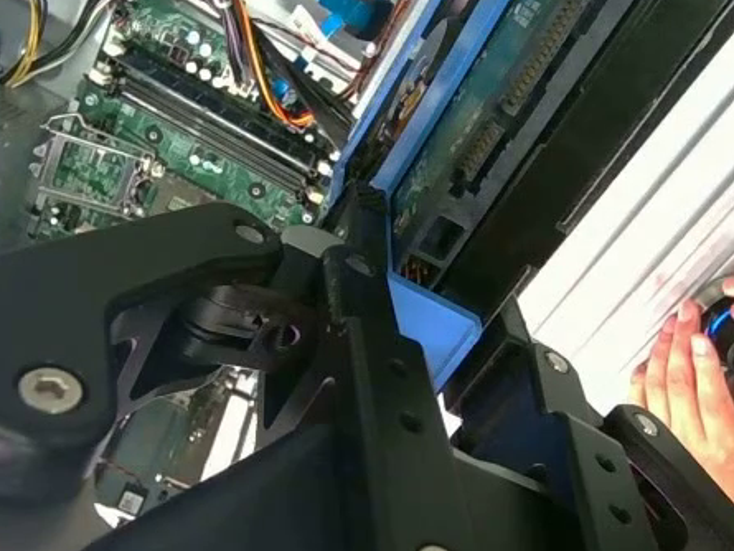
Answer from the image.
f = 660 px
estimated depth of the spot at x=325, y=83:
37.2 cm
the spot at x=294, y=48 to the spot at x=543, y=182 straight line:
27.5 cm
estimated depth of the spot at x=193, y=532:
6.4 cm
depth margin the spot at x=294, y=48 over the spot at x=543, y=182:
24.3 cm
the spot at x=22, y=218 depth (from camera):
46.0 cm
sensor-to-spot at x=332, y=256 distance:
11.4 cm
